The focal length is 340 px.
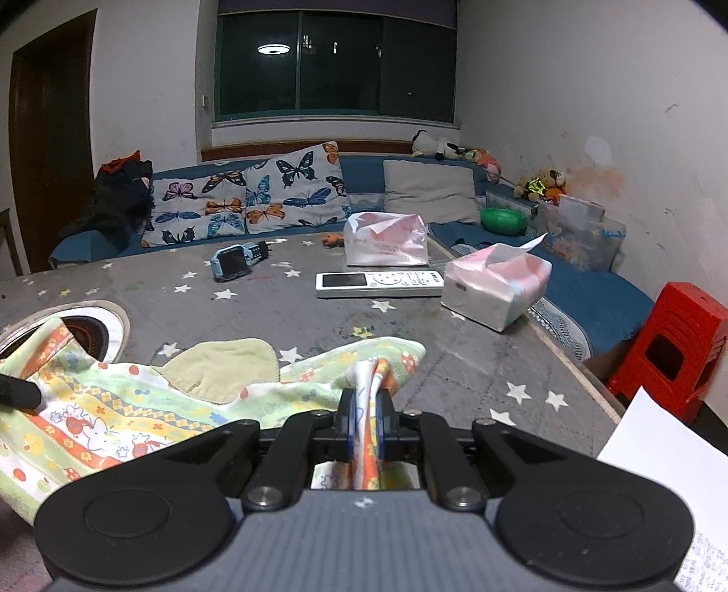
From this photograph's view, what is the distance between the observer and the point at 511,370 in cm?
28.8

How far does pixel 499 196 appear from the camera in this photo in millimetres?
1939

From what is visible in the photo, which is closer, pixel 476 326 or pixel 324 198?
pixel 476 326

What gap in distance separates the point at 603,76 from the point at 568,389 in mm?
1897

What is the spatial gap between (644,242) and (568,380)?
1485mm

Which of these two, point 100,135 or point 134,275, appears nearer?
point 134,275

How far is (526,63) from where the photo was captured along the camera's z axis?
1.612 metres

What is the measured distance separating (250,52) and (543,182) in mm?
2425

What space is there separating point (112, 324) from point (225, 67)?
275.7 centimetres

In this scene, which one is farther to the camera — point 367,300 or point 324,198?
point 324,198

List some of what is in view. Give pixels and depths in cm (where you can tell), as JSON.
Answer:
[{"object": "white remote", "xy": [379, 282], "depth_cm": 40.4}, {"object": "red stool", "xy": [673, 342]}, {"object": "blue toy", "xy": [234, 264], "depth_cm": 43.4}]

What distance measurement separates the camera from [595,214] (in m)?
1.301

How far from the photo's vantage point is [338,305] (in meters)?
0.383

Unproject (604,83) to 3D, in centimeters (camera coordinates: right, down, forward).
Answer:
(126.3, -121.5, 110.9)

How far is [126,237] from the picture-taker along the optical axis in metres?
1.457

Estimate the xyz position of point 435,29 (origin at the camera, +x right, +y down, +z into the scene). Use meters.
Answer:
(0.646, -2.577, 2.186)

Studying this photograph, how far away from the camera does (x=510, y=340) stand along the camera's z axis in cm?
32.9

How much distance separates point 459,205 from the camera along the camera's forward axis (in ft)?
6.367
